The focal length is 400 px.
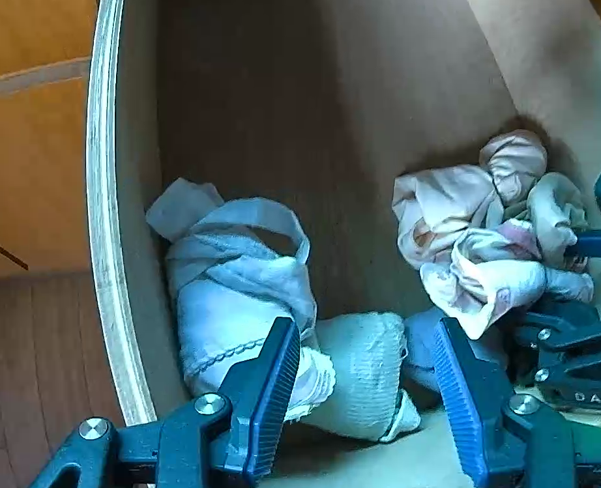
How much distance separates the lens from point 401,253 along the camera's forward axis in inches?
9.83

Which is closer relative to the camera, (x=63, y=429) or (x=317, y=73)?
(x=317, y=73)

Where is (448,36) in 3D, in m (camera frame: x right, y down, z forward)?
(0.117, -0.171, 0.281)

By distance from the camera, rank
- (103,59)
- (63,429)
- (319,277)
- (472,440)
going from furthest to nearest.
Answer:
(63,429) → (319,277) → (103,59) → (472,440)

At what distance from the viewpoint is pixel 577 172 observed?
23.6 cm

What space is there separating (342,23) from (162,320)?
243mm

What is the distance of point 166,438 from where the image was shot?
0.239 ft

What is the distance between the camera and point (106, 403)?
0.707 meters

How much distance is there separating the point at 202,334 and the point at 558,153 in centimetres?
26.9

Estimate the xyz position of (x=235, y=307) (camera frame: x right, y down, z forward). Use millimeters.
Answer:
(-27, 26, 163)

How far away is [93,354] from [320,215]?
2.290 ft

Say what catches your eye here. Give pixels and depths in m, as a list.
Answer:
- ribbed roll [368, 365]: 0.192 m

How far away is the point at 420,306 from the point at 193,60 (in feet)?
0.738

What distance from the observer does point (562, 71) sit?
222 mm

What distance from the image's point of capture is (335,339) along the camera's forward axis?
20.1 cm

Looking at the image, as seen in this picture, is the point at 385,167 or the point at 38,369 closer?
the point at 385,167

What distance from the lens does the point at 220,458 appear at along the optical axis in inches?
2.86

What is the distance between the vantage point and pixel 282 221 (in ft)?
0.594
